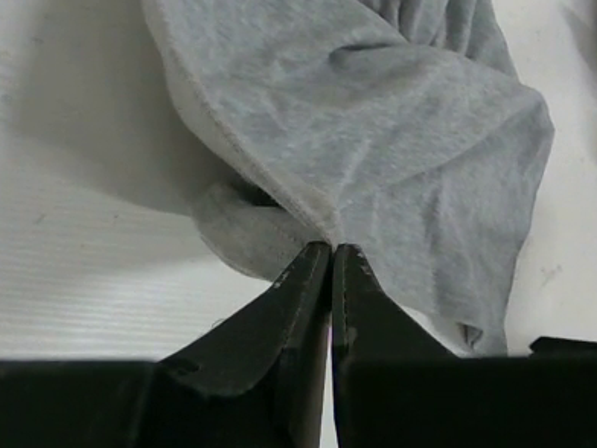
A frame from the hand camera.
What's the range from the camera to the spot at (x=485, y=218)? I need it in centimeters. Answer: I'd say 39.8 centimeters.
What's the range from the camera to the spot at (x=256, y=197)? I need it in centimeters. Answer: I'd say 27.8 centimeters.
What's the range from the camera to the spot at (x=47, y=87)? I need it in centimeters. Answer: I'd say 23.4 centimeters.
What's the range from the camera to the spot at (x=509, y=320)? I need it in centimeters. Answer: I'd say 47.5 centimeters.
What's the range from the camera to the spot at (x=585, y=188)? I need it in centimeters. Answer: I'd say 59.7 centimeters.
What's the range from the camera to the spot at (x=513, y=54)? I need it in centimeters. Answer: I'd say 50.0 centimeters.
